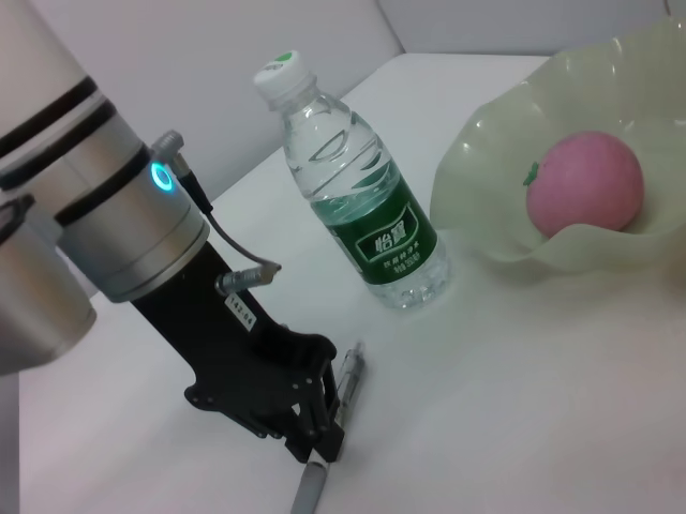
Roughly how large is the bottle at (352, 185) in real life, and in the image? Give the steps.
True size ≈ 17.9 cm
Edge pixels: (274, 60), (426, 302)
Apparent size = √((426 − 274)² + (302 − 60)²) = 286 px
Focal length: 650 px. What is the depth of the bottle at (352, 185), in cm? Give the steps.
Depth = focal length × true size ÷ apparent size = 650 × 17.9 ÷ 286 = 40.7 cm
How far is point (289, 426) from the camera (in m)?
0.34
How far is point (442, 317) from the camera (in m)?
0.41
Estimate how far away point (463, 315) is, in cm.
40.4
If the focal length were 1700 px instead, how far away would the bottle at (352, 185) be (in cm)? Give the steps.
Depth = focal length × true size ÷ apparent size = 1700 × 17.9 ÷ 286 = 106.4 cm
